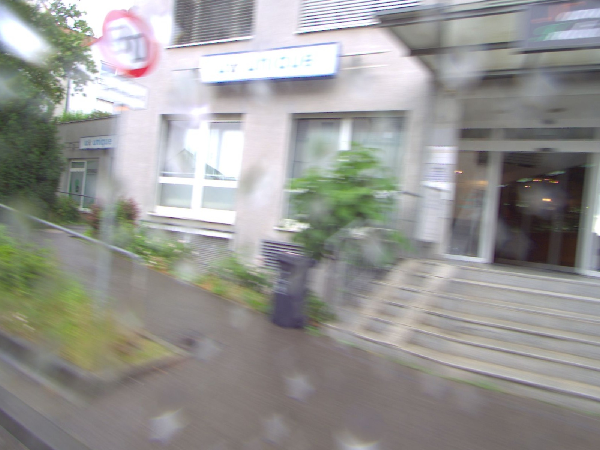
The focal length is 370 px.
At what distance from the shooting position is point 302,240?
237 inches

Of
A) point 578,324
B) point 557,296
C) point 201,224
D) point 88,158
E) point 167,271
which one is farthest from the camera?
point 88,158

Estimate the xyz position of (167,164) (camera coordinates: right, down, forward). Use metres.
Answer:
(-3.44, -1.50, 9.49)

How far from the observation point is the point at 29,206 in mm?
9023

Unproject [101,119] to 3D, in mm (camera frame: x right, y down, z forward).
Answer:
(-9659, -4957, 17748)

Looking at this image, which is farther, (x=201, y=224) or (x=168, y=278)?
(x=201, y=224)

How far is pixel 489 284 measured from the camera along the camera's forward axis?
4835 mm

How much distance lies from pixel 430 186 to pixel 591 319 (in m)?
3.14

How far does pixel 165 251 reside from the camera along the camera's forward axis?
6.97m

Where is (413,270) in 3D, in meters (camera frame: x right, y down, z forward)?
(1.63, 0.64, 5.41)

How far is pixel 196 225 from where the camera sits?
27.9 feet

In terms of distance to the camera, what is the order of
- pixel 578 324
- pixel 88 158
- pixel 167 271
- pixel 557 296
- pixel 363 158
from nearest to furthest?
pixel 578 324, pixel 557 296, pixel 363 158, pixel 167 271, pixel 88 158

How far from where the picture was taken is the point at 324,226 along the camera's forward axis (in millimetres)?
5474

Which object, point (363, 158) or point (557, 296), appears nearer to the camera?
point (557, 296)

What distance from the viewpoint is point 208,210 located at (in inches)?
343

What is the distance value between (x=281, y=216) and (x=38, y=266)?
15.1ft

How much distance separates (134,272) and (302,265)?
11.0 ft

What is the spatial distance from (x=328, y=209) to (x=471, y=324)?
7.49 ft

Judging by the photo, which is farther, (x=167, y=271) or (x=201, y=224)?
(x=201, y=224)

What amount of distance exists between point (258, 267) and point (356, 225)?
2.24 metres

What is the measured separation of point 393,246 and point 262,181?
3372mm

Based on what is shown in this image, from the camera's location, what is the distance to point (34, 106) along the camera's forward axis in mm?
9795

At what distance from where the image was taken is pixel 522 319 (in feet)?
14.1
